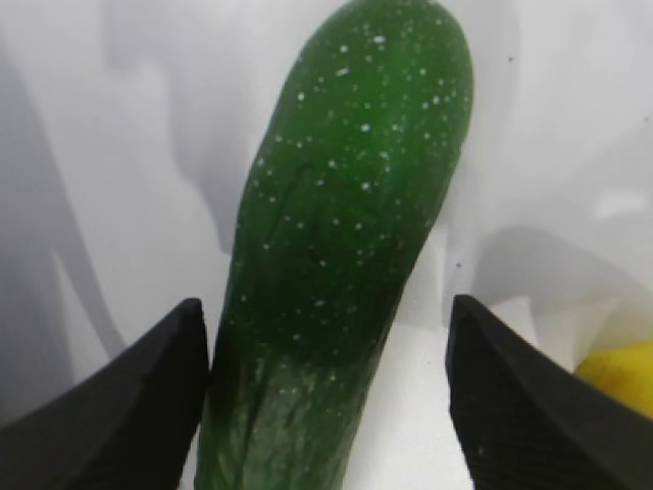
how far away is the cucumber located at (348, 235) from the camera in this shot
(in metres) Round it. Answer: 0.09 m
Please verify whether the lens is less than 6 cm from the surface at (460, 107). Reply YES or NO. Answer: NO
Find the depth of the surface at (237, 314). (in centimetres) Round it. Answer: 11 cm
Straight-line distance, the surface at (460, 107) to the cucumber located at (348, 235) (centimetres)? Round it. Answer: 3 cm
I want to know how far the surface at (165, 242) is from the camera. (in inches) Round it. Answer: 6 in
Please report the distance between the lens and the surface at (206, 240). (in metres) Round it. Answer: 0.15 m
